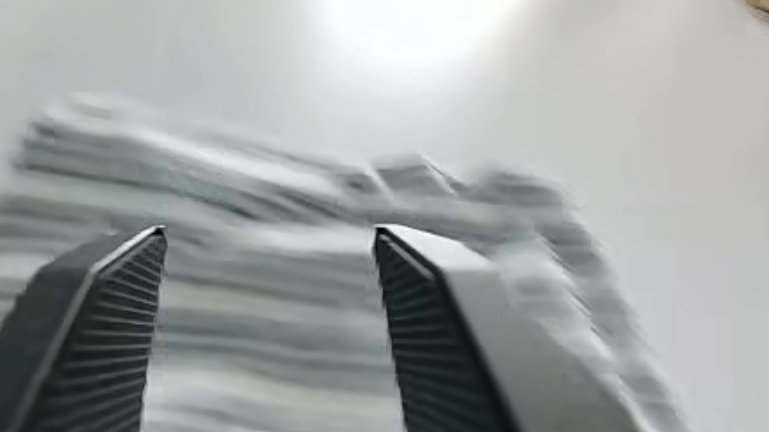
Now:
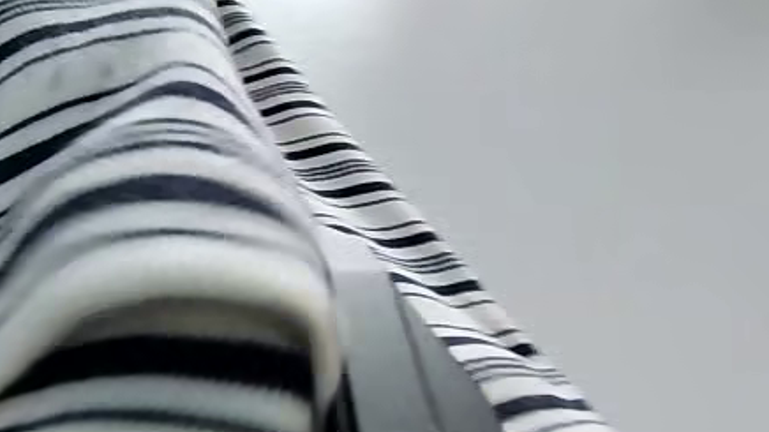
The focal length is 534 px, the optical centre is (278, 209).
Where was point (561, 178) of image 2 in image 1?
[596, 361]
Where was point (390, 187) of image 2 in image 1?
hidden
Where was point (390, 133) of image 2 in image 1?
hidden
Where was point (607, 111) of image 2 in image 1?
[650, 306]
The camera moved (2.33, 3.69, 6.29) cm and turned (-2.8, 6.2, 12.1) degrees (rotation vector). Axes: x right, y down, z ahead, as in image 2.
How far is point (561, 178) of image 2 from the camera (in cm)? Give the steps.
Same point in image 1: (596, 361)
Lens distortion: small
Corrected for the turn = (596, 361) rotated by (2.8, -6.2, -12.1) degrees = (540, 266)
Shift in y = 266 - 178 = 88 px
Pixels from centre = 266 - 209 = 57 px
Depth = (focal length * move down - pixels from centre * move ahead) / shift = (534 * 3.69 - 57 * 6.29) / 88 = (1970.46 - 358.53) / 88 = 1611.93 / 88 = 18.3 cm
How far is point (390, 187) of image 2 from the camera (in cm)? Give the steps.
Same point in image 1: hidden, so can't triangulate
Depth by eye ~ 16.7 cm
